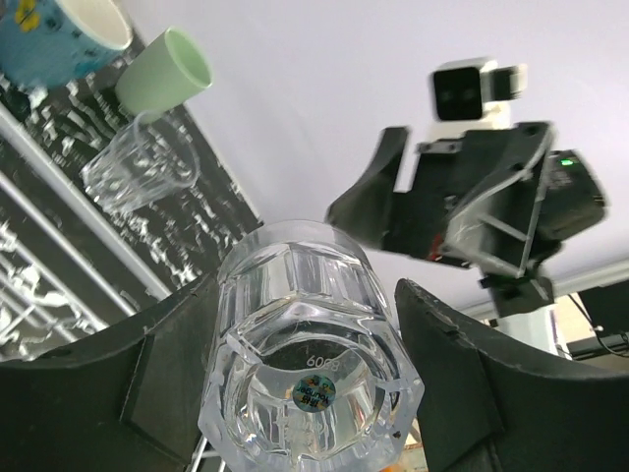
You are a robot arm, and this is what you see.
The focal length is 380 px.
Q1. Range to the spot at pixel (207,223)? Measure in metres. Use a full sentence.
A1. The estimated depth of the spot at pixel (207,223) from the camera is 0.555 m.

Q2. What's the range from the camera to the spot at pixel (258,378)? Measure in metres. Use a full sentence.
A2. The camera is separated from the spot at pixel (258,378) by 0.114 m.

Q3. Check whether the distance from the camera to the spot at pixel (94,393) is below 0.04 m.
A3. no

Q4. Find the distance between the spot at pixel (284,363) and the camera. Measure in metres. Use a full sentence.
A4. The z-distance from the camera to the spot at pixel (284,363) is 0.113 m.

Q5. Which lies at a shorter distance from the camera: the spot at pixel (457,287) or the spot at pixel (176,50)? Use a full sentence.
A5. Of the spot at pixel (176,50) and the spot at pixel (457,287), the one nearer the lens is the spot at pixel (176,50).

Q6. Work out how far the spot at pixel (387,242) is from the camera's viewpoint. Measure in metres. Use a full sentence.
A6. The spot at pixel (387,242) has a depth from the camera of 0.293 m.

